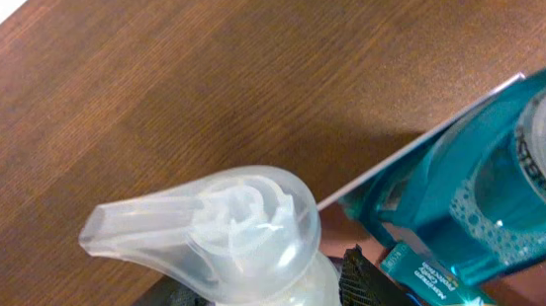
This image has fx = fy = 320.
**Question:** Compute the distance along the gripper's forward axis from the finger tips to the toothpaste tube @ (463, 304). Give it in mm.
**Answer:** 51

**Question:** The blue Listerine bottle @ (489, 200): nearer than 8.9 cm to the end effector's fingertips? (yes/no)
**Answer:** yes

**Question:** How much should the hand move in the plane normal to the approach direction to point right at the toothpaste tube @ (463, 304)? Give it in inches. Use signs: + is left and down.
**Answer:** (-4, 3)

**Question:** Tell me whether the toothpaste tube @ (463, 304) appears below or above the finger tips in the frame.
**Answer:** below

